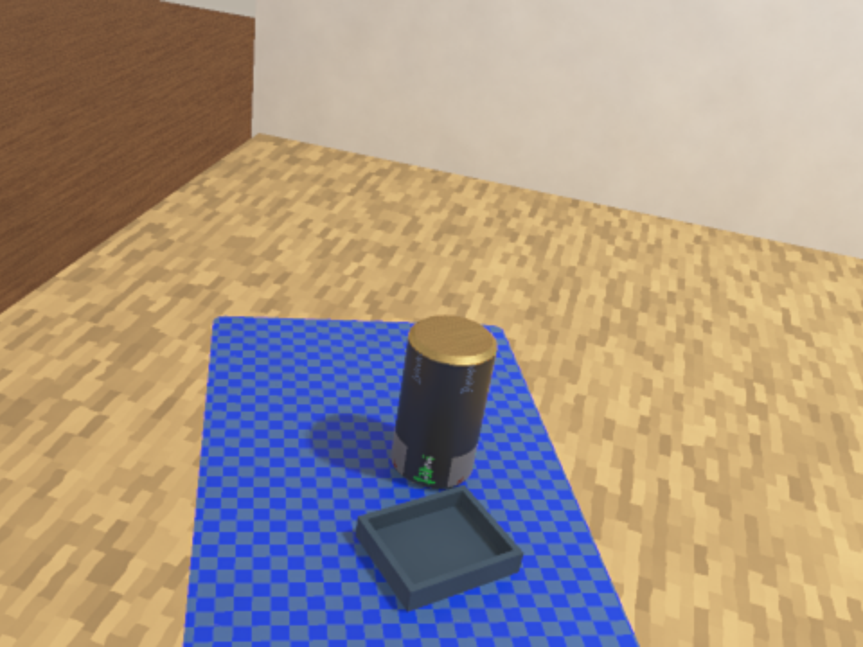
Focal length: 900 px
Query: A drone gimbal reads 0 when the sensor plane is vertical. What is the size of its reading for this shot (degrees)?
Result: 30 deg
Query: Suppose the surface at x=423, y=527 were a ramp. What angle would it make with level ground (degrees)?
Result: 1 deg
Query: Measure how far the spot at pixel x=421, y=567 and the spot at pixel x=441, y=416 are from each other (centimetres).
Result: 10.8 centimetres
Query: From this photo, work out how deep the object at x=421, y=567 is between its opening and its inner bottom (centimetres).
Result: 1.4 centimetres
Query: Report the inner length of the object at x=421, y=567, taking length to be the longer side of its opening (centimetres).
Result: 8.1 centimetres
